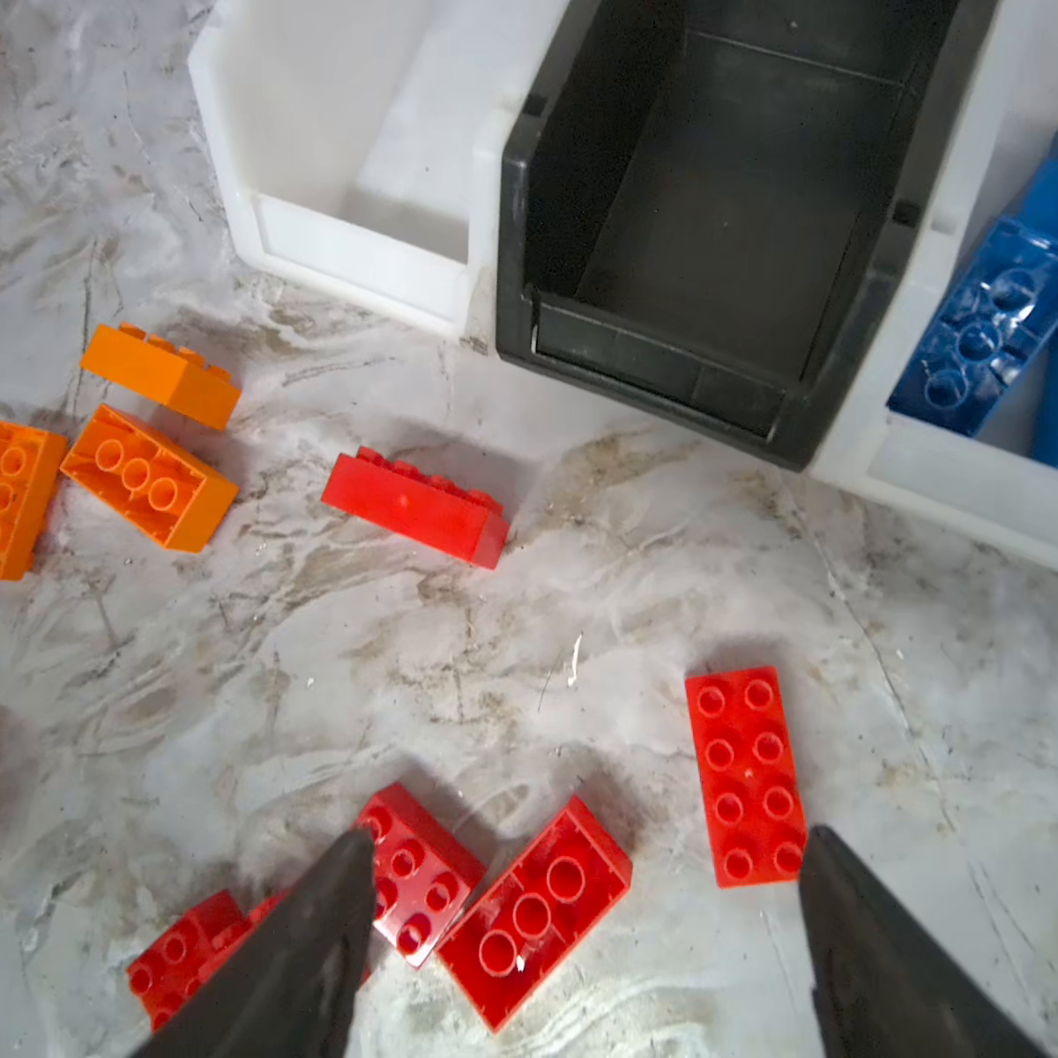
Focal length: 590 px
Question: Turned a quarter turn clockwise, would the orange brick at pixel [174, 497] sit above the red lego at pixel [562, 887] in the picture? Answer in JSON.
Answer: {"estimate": "yes"}

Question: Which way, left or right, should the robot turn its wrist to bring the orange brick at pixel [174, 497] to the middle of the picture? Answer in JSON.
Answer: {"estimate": "left"}

